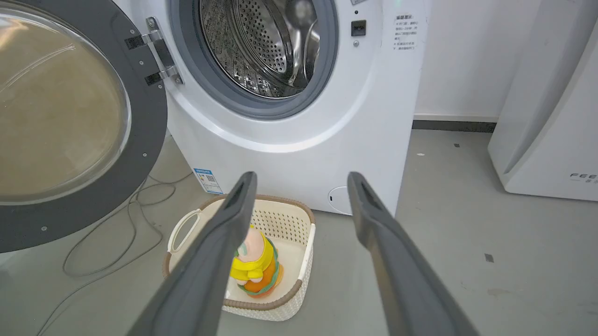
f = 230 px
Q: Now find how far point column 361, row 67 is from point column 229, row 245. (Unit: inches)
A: Measured point to point, point column 229, row 245 and point column 361, row 67 are 15.4 inches apart.
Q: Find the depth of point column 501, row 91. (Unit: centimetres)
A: The camera is separated from point column 501, row 91 by 74.5 centimetres.
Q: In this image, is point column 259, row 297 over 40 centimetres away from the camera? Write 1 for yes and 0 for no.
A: 1
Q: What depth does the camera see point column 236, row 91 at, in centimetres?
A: From the lens, point column 236, row 91 is about 55.9 centimetres away.
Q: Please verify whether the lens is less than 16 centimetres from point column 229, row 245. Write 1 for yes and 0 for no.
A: 1
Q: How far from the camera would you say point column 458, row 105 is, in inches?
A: Point column 458, row 105 is at a depth of 32.2 inches.
